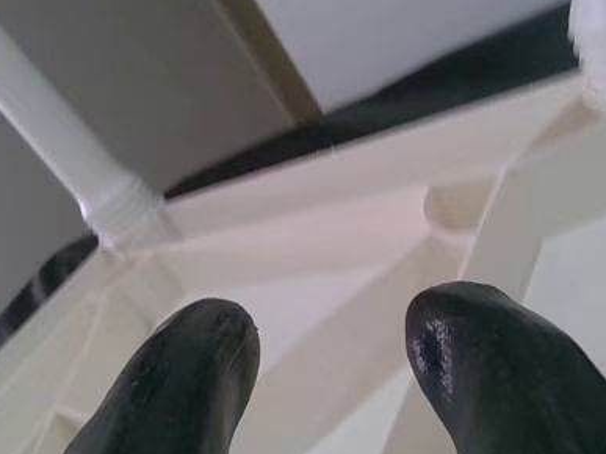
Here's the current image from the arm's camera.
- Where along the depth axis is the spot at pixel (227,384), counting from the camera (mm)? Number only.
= 78
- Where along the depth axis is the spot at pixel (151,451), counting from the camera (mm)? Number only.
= 63
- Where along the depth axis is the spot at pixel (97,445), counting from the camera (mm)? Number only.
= 64
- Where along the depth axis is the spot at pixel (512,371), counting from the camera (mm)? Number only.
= 71
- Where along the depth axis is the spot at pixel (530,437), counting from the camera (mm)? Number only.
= 66
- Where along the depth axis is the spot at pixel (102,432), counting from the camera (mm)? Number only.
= 65
